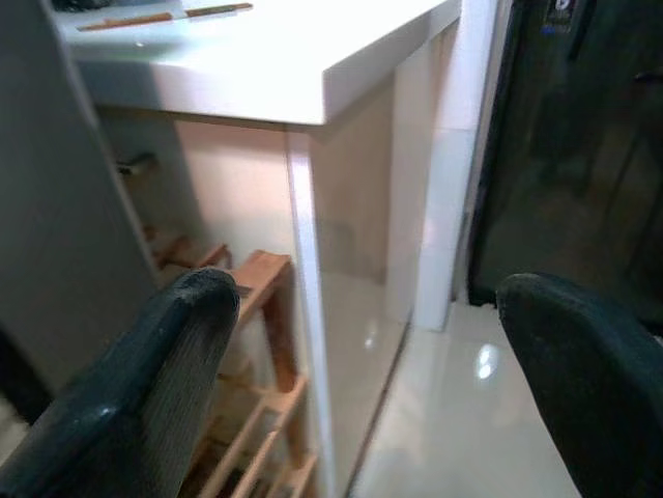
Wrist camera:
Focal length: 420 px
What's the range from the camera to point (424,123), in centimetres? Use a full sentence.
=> Point (424,123) is at a depth of 74.7 cm.
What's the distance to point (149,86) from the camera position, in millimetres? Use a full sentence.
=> Seen from the camera, point (149,86) lies at a depth of 335 mm.
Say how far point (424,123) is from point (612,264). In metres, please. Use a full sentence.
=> The Euclidean distance from point (424,123) to point (612,264) measures 0.622 m.
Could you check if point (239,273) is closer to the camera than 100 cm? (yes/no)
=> yes
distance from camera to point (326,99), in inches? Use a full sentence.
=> Looking through the camera, point (326,99) is about 11.6 in away.
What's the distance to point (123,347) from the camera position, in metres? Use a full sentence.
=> In this image, the depth of point (123,347) is roughly 0.065 m.
